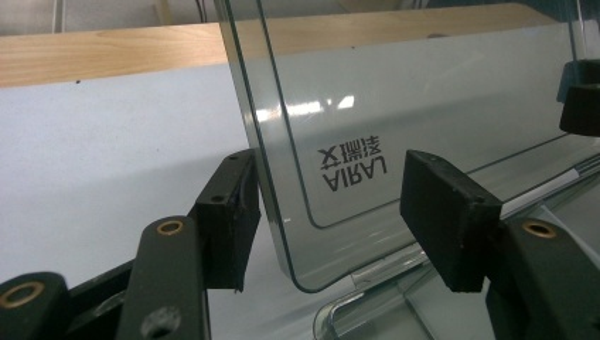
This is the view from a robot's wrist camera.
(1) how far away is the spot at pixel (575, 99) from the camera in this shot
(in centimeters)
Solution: 14.1 centimeters
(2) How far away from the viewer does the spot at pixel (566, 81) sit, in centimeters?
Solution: 18.5 centimeters
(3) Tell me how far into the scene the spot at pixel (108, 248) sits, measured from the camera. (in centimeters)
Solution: 12.3 centimeters
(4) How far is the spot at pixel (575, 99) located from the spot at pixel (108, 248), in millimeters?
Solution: 215 millimeters
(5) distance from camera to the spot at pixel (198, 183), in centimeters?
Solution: 15.0 centimeters
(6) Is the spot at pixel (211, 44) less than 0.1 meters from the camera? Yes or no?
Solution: no
